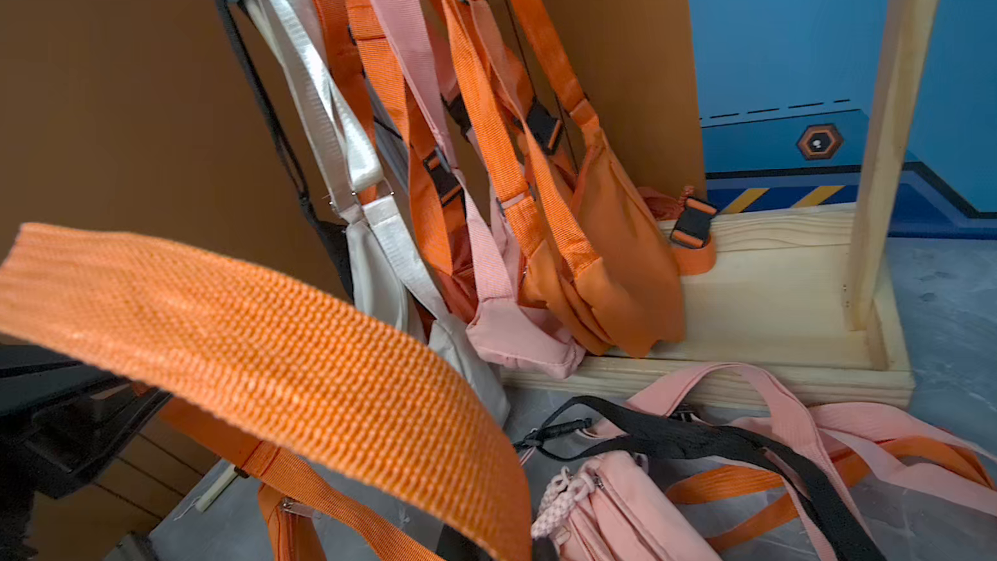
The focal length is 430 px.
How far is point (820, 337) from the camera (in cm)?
45.7
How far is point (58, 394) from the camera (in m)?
0.205
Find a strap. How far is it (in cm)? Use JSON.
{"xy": [197, 323], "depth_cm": 7.0}
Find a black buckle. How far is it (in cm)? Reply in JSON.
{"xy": [690, 235], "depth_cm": 55.2}
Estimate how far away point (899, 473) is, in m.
0.327
